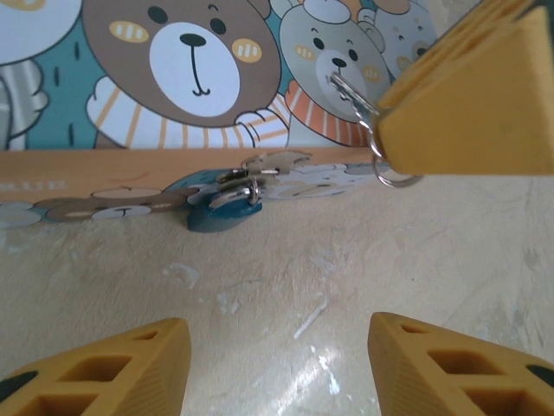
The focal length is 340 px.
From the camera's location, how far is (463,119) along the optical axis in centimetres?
7.7

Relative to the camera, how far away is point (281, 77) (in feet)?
0.309

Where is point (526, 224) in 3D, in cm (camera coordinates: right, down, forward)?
(21.0, 1.5, 27.6)

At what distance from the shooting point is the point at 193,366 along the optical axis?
5.19 inches

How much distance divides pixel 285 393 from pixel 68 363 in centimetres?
10.4

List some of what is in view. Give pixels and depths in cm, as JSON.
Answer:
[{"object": "tin", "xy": [190, 78], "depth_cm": 8.1}, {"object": "table", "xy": [346, 260], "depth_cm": 18.0}]

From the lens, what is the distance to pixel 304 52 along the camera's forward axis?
0.101 metres

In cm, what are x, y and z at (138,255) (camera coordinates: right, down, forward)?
(-5.3, 2.0, 13.3)

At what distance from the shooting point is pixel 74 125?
66 mm

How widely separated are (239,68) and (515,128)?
0.217 ft

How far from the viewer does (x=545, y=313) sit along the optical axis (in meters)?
0.255

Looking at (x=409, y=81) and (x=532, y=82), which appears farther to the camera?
(x=409, y=81)

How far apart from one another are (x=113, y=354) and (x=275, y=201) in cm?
10.9

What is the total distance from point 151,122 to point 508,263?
0.275 meters

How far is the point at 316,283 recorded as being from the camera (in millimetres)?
168

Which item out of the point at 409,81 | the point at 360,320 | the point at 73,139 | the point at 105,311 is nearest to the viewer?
the point at 73,139

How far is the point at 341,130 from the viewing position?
0.326ft

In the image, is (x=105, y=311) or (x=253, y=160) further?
(x=105, y=311)
